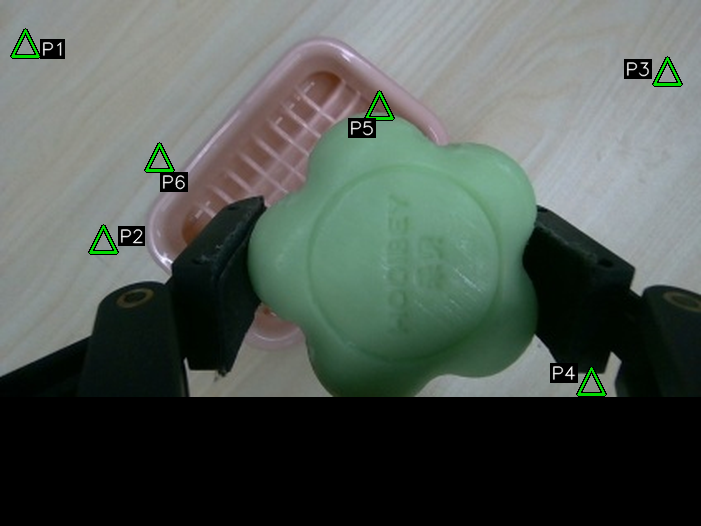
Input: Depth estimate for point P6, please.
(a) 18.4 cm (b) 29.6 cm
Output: a
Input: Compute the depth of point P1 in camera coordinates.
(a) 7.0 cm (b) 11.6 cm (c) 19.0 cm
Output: c
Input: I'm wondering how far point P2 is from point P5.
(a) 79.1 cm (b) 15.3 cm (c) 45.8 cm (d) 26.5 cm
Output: b
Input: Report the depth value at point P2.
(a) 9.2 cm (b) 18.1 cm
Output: b
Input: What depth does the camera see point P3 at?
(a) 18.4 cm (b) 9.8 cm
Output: a
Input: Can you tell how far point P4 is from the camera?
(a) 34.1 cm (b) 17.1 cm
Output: b
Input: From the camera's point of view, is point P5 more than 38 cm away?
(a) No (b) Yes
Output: a
